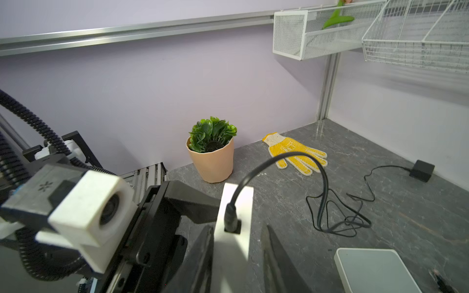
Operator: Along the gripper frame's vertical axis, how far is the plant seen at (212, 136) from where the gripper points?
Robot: Down 109 mm
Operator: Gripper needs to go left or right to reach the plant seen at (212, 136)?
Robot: left
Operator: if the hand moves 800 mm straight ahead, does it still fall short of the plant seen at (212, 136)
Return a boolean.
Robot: False
